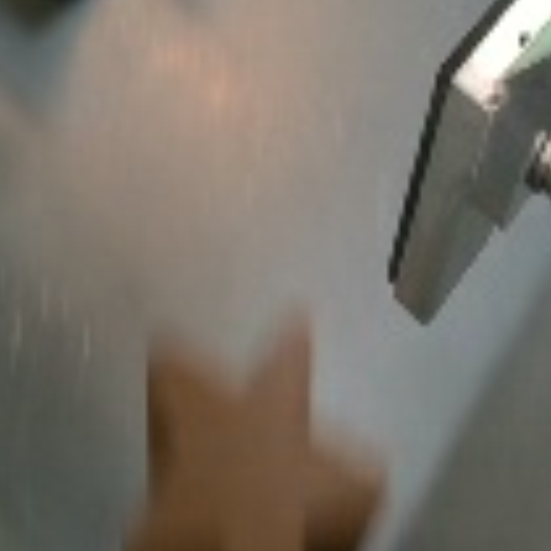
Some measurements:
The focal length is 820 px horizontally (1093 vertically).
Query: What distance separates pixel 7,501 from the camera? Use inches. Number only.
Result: 10.2
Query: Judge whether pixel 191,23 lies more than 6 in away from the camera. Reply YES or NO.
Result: YES
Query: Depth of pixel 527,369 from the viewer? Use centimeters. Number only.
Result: 27.7
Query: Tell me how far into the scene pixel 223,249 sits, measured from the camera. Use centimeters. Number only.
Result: 30.6
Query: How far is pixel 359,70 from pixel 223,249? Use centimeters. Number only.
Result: 9.0
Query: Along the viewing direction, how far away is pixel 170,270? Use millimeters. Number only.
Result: 300
